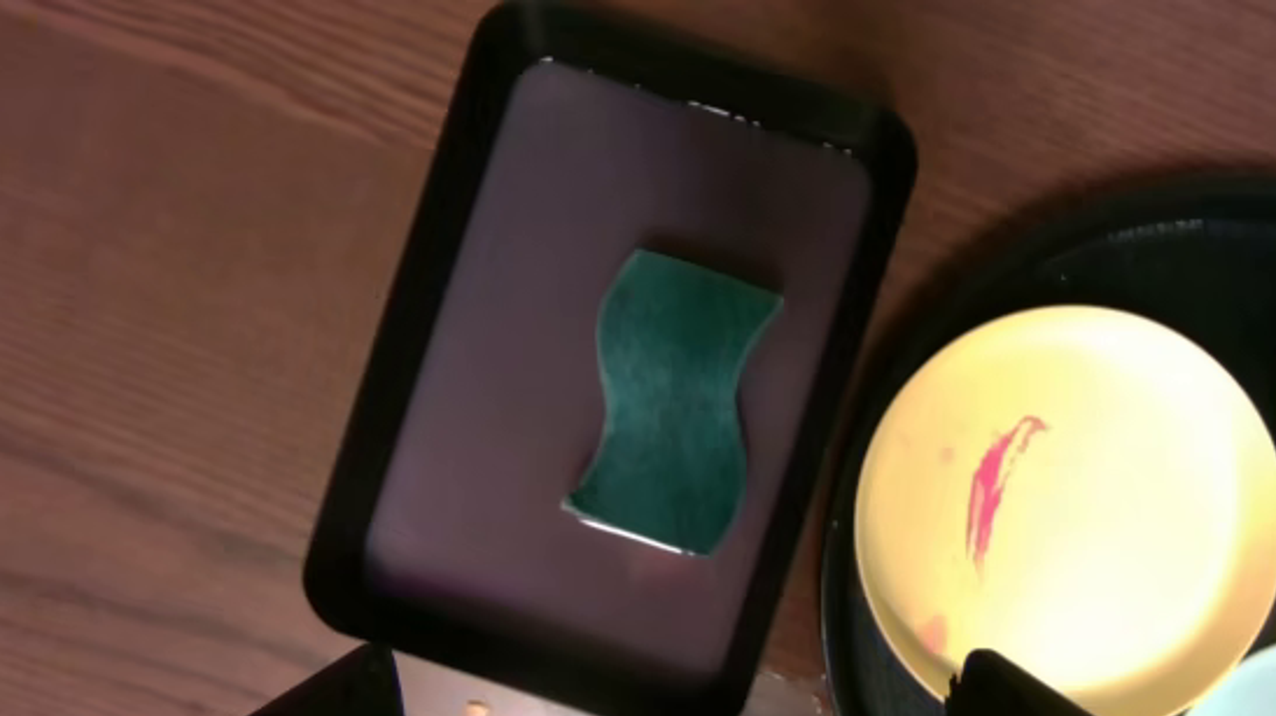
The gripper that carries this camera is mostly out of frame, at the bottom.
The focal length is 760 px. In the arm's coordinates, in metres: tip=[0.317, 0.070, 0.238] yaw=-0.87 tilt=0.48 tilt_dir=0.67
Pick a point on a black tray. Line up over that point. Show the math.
Black tray: pixel (1218, 255)
Spot straight below the gripper: (665, 517)
Error right in the picture ≈ 0.247 m
Error up in the picture ≈ 0.117 m
Picture right, in the arm's axes = (cos(yaw), sin(yaw)) = (cos(-0.87), sin(-0.87)) = (0.645, -0.764)
Picture up, in the arm's axes = (-sin(yaw), cos(yaw)) = (0.764, 0.645)
Move = error right × picture right + error up × picture up = 0.247 × (0.645, -0.764) + 0.117 × (0.764, 0.645) = (0.249, -0.113) m
New position = tip + move = (0.317, 0.070) + (0.249, -0.113) = (0.566, -0.043) m
Distance to move = √(0.249² + (-0.113)²) = 0.273 m
Lined up already (within 0.02 m)? 0.273 ≥ 0.02, so no
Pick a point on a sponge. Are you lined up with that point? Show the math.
Sponge: pixel (684, 318)
Spot straight below the gripper: (665, 517)
Error right in the picture ≈ 0.007 m
Error up in the picture ≈ 0.082 m
Picture right, in the arm's axes = (cos(yaw), sin(yaw)) = (cos(-0.87), sin(-0.87)) = (0.645, -0.764)
Picture up, in the arm's axes = (-sin(yaw), cos(yaw)) = (0.764, 0.645)
Move = error right × picture right + error up × picture up = 0.007 × (0.645, -0.764) + 0.082 × (0.764, 0.645) = (0.067, 0.048) m
New position = tip + move = (0.317, 0.070) + (0.067, 0.048) = (0.384, 0.118) m
Distance to move = √(0.067² + 0.048²) = 0.082 m
Lined up (within 0.02 m)? 0.082 ≥ 0.02, so no
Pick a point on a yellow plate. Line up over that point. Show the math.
Yellow plate: pixel (1074, 509)
Spot straight below the gripper: (665, 517)
Error right in the picture ≈ 0.182 m
Error up in the picture ≈ 0.002 m
Picture right, in the arm's axes = (cos(yaw), sin(yaw)) = (cos(-0.87), sin(-0.87)) = (0.645, -0.764)
Picture up, in the arm's axes = (-sin(yaw), cos(yaw)) = (0.764, 0.645)
Move = error right × picture right + error up × picture up = 0.182 × (0.645, -0.764) + 0.002 × (0.764, 0.645) = (0.119, -0.138) m
New position = tip + move = (0.317, 0.070) + (0.119, -0.138) = (0.436, -0.068) m
Distance to move = √(0.119² + (-0.138)²) = 0.182 m
Lined up already (within 0.02 m)? 0.182 ≥ 0.02, so no
